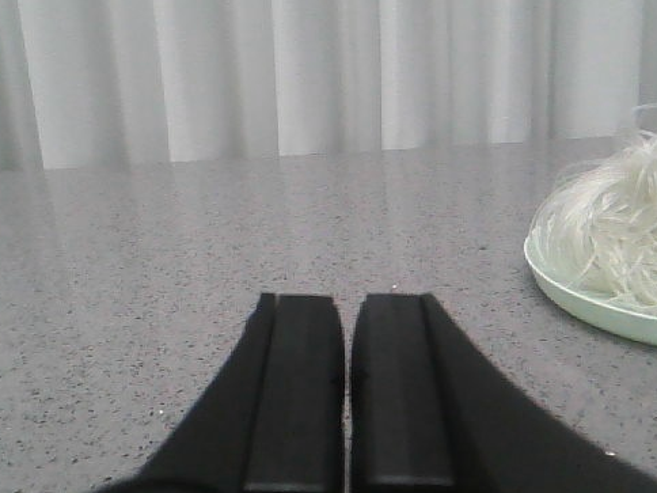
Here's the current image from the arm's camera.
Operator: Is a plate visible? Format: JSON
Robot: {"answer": true}
